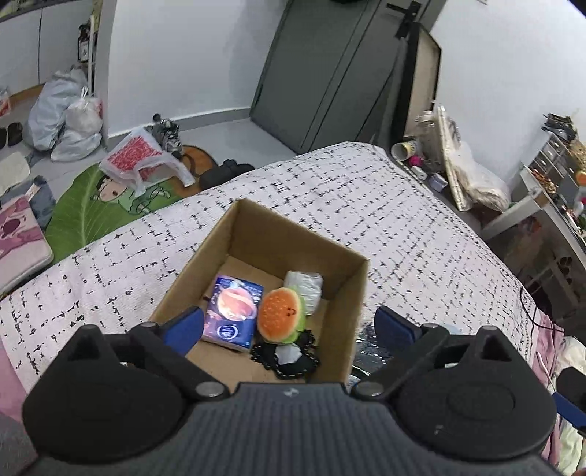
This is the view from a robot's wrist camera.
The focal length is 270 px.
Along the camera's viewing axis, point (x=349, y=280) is 29 cm out.
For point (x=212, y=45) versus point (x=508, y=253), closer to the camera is point (x=508, y=253).
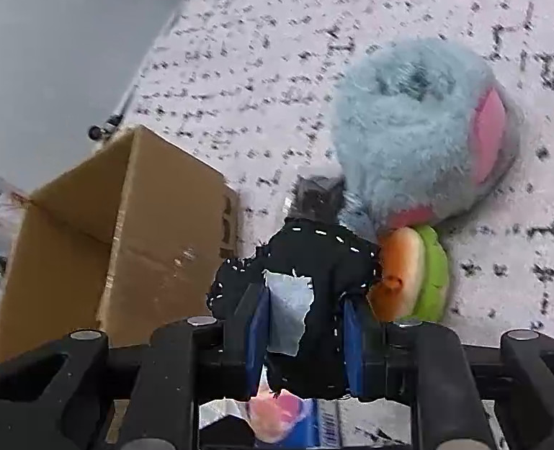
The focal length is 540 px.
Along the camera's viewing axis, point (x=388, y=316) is 21 cm out.
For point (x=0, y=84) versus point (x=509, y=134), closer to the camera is point (x=509, y=134).
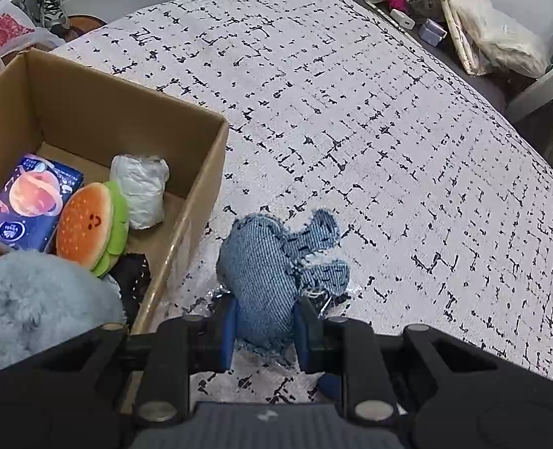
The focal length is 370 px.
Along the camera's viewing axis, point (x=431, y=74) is 48 cm out.
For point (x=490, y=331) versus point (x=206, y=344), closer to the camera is point (x=206, y=344).
